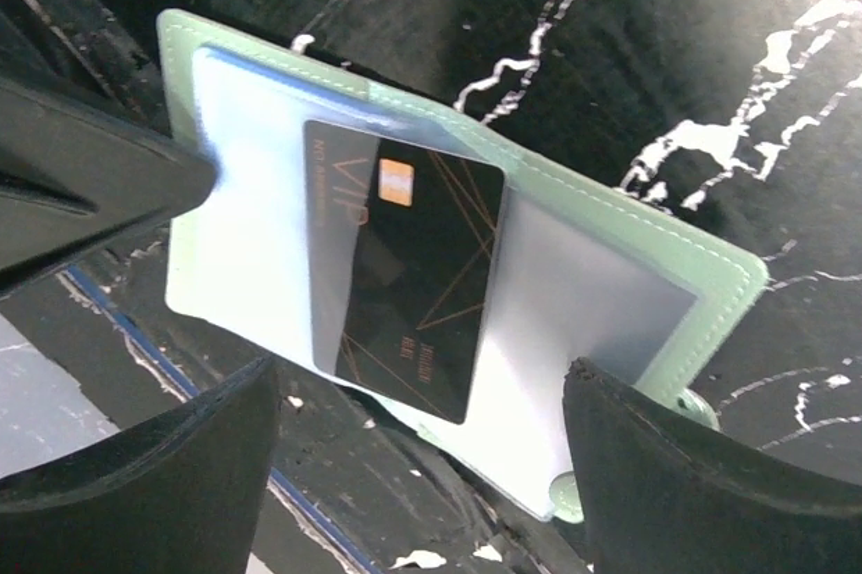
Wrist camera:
Operator: If this photo were rotated 90 degrees clockwise, would the green cover seen at <706, 264> end up nearer the top or bottom?
Robot: bottom
Operator: If I push the green cover seen at <706, 264> from its right side, will it move away from the centre or toward the centre of the photo?
Robot: toward the centre
